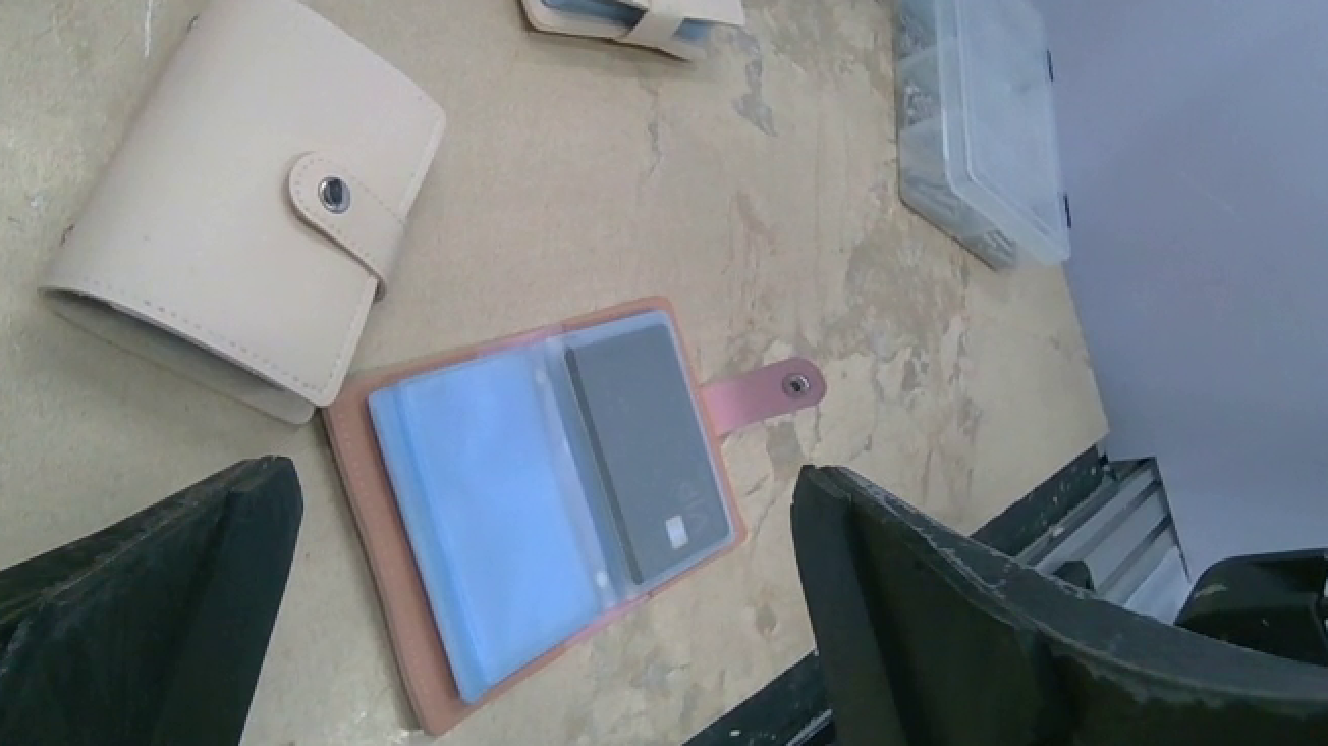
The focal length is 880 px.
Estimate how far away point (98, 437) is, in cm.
21.6
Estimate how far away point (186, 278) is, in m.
0.209
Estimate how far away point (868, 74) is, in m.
0.529
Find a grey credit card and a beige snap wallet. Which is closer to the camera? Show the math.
Grey credit card: at (628, 369), depth ~ 32.6 cm
Beige snap wallet: at (218, 268), depth ~ 21.5 cm
Depths: 21.5 < 32.6
Closer: beige snap wallet
